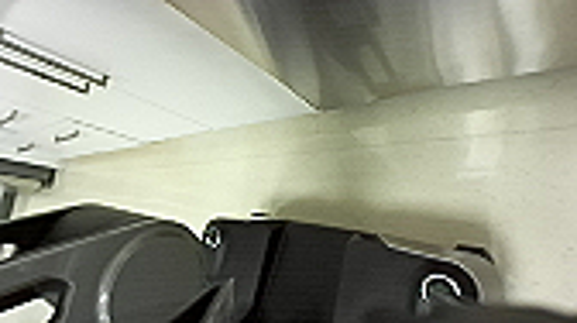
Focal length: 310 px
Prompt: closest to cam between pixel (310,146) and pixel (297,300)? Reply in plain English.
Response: Looking at pixel (310,146) and pixel (297,300), the camera sits closer to pixel (297,300).

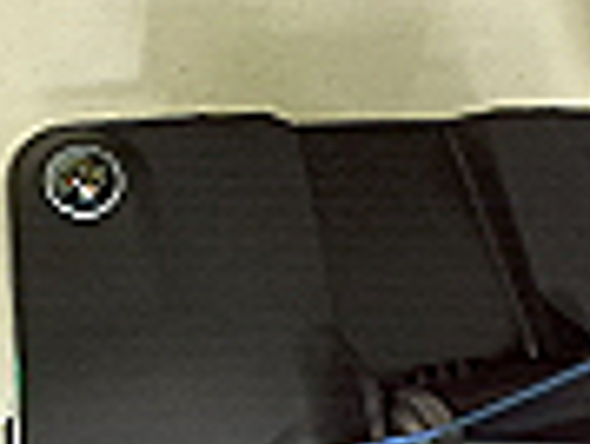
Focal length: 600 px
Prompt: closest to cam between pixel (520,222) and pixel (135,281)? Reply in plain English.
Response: Looking at pixel (520,222) and pixel (135,281), the camera sits closer to pixel (135,281).

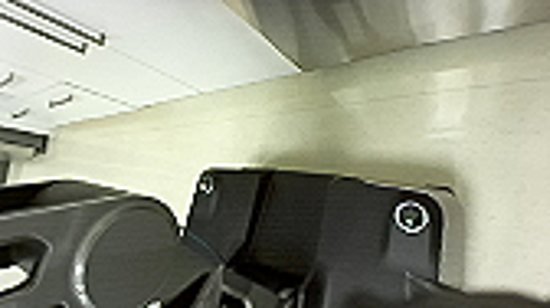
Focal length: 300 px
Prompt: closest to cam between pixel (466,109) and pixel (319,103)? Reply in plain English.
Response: Looking at pixel (466,109) and pixel (319,103), the camera sits closer to pixel (466,109).

